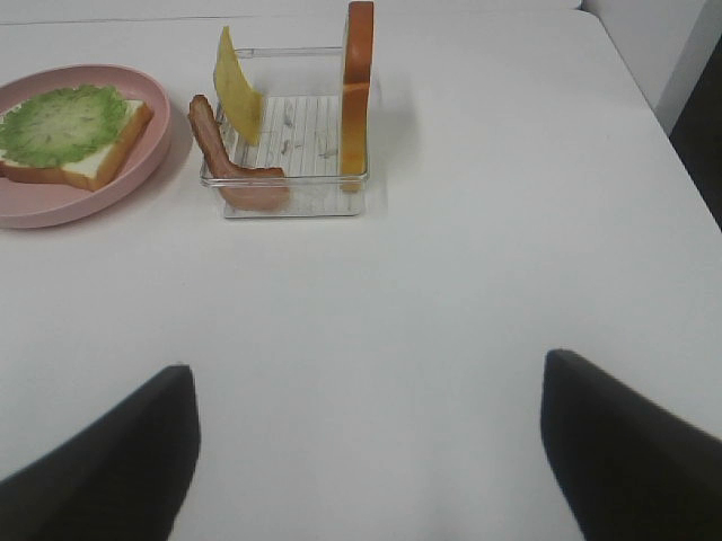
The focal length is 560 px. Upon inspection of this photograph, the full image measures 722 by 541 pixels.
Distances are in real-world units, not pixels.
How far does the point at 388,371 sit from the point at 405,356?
0.054 ft

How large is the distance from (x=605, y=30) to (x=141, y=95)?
0.51m

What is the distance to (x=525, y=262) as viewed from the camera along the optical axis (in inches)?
17.23

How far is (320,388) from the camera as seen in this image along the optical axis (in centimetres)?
37.3

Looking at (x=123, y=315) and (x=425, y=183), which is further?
(x=425, y=183)

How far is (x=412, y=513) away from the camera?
32.1 centimetres

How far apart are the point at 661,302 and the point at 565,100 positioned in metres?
0.24

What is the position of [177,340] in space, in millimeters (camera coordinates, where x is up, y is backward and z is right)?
(-65, -401, -130)

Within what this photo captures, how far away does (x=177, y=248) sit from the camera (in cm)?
45.7

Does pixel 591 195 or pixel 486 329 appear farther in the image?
pixel 591 195

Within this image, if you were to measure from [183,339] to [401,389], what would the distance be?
0.517ft

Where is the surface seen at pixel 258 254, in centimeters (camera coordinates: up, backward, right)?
(-0.4, -45.1, -8.2)

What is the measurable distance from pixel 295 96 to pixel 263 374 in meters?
0.32

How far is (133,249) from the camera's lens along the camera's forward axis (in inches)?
18.00

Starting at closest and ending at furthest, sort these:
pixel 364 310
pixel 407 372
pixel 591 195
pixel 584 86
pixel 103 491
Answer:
1. pixel 103 491
2. pixel 407 372
3. pixel 364 310
4. pixel 591 195
5. pixel 584 86

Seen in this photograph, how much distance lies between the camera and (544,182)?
49.5cm

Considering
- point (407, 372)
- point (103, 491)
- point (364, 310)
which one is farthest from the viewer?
point (364, 310)

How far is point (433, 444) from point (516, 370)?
77 mm

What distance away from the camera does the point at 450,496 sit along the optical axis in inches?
12.84

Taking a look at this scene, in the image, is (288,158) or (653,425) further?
(288,158)

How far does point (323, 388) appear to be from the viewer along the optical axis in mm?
373

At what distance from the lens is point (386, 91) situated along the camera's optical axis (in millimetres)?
587

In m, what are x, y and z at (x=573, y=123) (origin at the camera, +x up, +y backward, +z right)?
(0.121, -0.546, 0.205)
